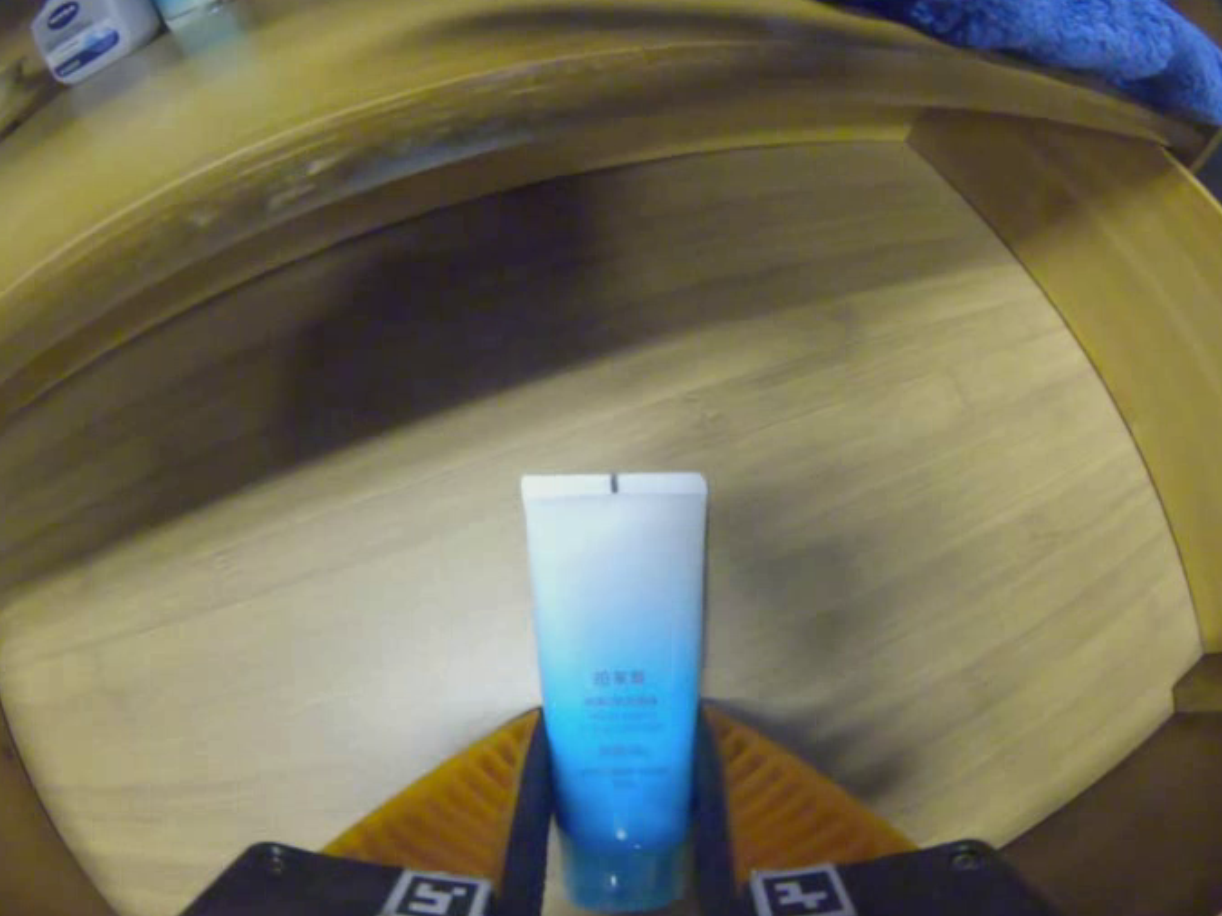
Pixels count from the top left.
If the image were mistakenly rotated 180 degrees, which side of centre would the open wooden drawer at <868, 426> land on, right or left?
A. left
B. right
A
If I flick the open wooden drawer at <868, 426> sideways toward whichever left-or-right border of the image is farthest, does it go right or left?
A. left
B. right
A
